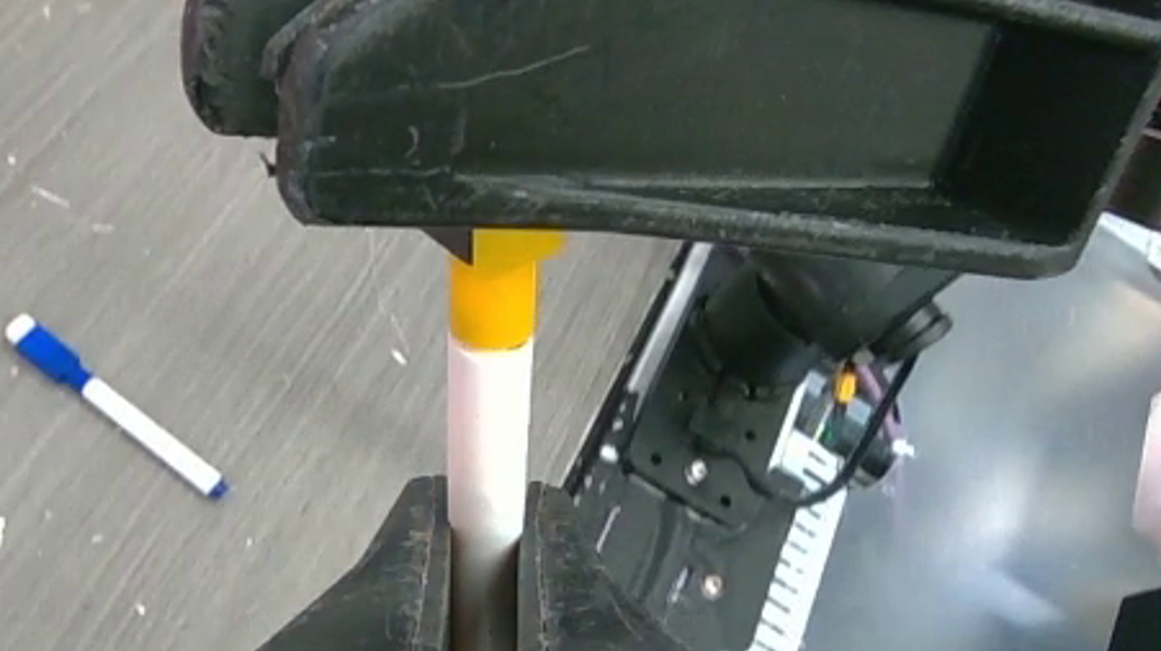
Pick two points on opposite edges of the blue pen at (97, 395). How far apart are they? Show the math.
Physical size ≈ 11.1 cm
Edge pixels: (11, 323), (220, 497)
Size in pixels = √((220 − 11)² + (497 − 323)²) = 272 px
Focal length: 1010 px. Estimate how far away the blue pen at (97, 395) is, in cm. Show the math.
Distance = focal length × physical size ÷ size in pixels = 1010 × 11.1 ÷ 272 = 41.2 cm
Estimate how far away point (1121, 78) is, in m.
0.09
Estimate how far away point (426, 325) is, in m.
0.48
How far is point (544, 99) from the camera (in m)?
0.07
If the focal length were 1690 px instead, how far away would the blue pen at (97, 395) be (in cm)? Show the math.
Distance = focal length × physical size ÷ size in pixels = 1690 × 11.1 ÷ 272 = 69.0 cm
